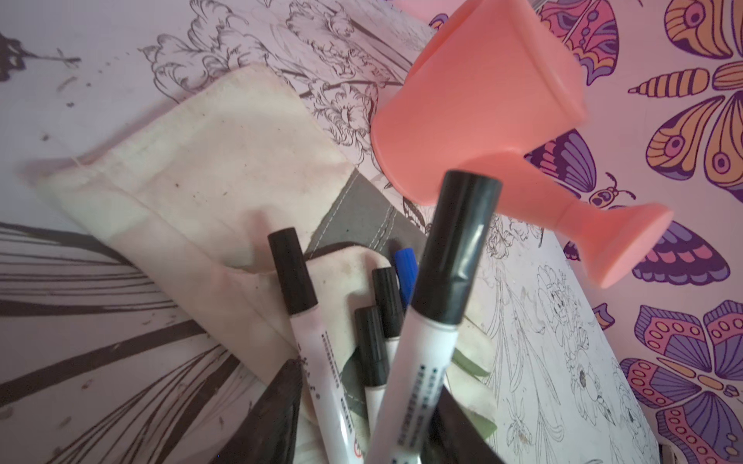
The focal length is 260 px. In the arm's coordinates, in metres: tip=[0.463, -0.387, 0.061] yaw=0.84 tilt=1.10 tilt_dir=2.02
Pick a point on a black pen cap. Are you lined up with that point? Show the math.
Black pen cap: at (470, 192)
Where the gripper would land if it went straight down: (325, 378)
Offset right in the image ≈ -0.012 m (as if seen from straight overhead; perspective puts the point's pixel right of the landing spot)
Offset up in the image ≈ 0.035 m
Image right, in the arm's axes = (cos(yaw), sin(yaw)) = (cos(0.84), sin(0.84)) = (0.667, 0.745)
Image up, in the arm's axes = (-sin(yaw), cos(yaw)) = (-0.745, 0.667)
Move = offset right * image right + offset up * image up = -0.012 * (0.667, 0.745) + 0.035 * (-0.745, 0.667) = (-0.034, 0.014) m
New position = tip + move = (0.463, -0.387) + (-0.034, 0.014) = (0.429, -0.373) m
Distance to move = sqrt((-0.034)^2 + 0.014^2) = 0.037 m
Lined up (within 0.02 m)? 0.037 >= 0.02, so no
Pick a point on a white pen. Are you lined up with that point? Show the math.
White pen: at (298, 290)
Where the gripper would land if it went straight down: (325, 378)
Offset right in the image ≈ -0.017 m
Offset up in the image ≈ 0.031 m
Image right, in the arm's axes = (cos(yaw), sin(yaw)) = (cos(0.84), sin(0.84)) = (0.667, 0.745)
Image up, in the arm's axes = (-sin(yaw), cos(yaw)) = (-0.745, 0.667)
Move = offset right * image right + offset up * image up = -0.017 * (0.667, 0.745) + 0.031 * (-0.745, 0.667) = (-0.034, 0.008) m
New position = tip + move = (0.463, -0.387) + (-0.034, 0.008) = (0.429, -0.379) m
Distance to move = sqrt((-0.034)^2 + 0.008^2) = 0.035 m
Lined up (within 0.02 m)? 0.035 >= 0.02, so no
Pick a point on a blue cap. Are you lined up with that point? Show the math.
Blue cap: at (406, 265)
Where the gripper would land if it went straight down: (325, 378)
Offset right in the image ≈ 0.055 m
Offset up in the image ≈ 0.059 m
Image right, in the arm's axes = (cos(yaw), sin(yaw)) = (cos(0.84), sin(0.84)) = (0.667, 0.745)
Image up, in the arm's axes = (-sin(yaw), cos(yaw)) = (-0.745, 0.667)
Move = offset right * image right + offset up * image up = 0.055 * (0.667, 0.745) + 0.059 * (-0.745, 0.667) = (-0.007, 0.080) m
New position = tip + move = (0.463, -0.387) + (-0.007, 0.080) = (0.456, -0.307) m
Distance to move = sqrt((-0.007)^2 + 0.080^2) = 0.080 m
Lined up (within 0.02 m)? 0.080 >= 0.02, so no
